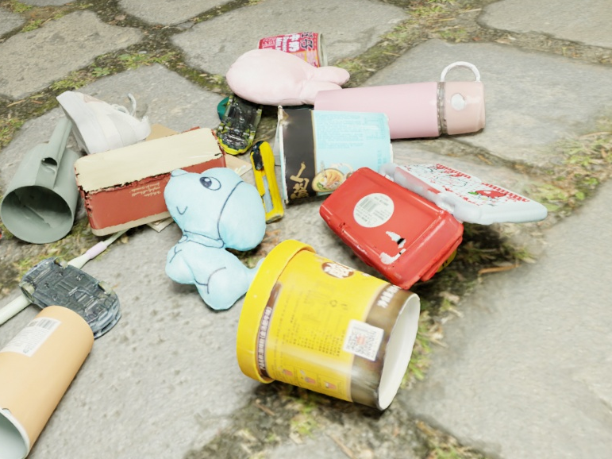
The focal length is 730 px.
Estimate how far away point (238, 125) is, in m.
0.939
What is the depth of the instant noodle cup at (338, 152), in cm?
80.5
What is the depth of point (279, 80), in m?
0.948
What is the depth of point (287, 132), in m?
0.925
